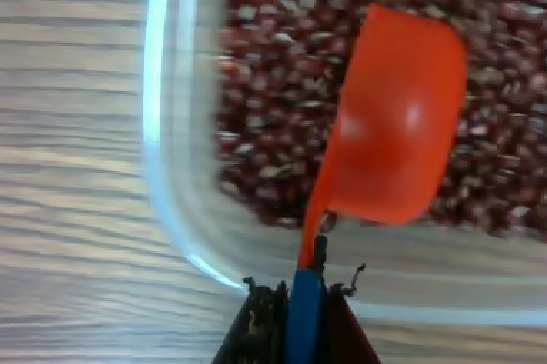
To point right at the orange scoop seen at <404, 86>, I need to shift 23 mm right and 37 mm up.
